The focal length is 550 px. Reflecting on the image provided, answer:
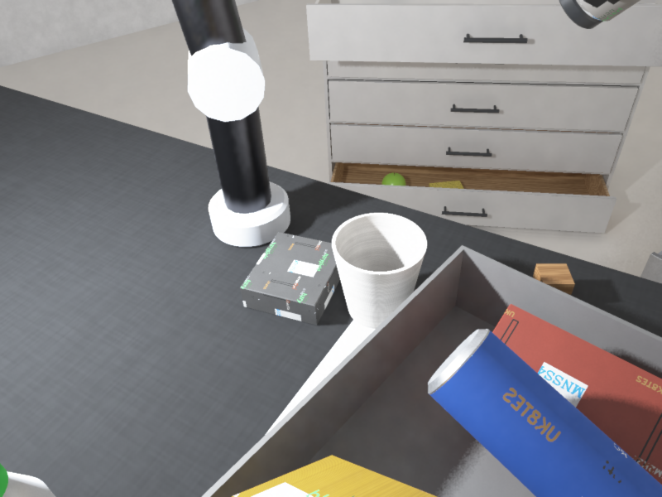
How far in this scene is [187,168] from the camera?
2.446 feet

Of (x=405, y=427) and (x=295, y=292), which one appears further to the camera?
(x=295, y=292)

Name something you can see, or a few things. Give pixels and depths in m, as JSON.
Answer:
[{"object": "box", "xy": [293, 278], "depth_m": 0.533}, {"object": "cup", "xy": [377, 253], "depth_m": 0.535}]

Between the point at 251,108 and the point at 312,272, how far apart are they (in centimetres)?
16.6

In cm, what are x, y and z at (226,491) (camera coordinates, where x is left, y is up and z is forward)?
(6.5, -15.0, 33.9)

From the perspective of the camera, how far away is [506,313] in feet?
1.32

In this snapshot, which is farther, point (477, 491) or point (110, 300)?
point (110, 300)

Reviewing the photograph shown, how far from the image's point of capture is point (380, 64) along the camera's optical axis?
1579mm

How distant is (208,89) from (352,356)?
27.2 centimetres

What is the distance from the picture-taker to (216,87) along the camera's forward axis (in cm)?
49.5

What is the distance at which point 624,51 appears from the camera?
123.1 centimetres

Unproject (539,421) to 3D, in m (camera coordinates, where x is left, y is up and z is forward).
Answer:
(-0.112, -0.093, 0.296)

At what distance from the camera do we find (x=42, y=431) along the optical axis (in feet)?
1.48

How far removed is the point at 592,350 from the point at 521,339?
4.6cm

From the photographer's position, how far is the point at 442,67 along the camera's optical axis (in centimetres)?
155.8

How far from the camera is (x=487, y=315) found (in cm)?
50.6

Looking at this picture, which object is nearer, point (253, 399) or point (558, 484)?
point (558, 484)

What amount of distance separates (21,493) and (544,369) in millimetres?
323
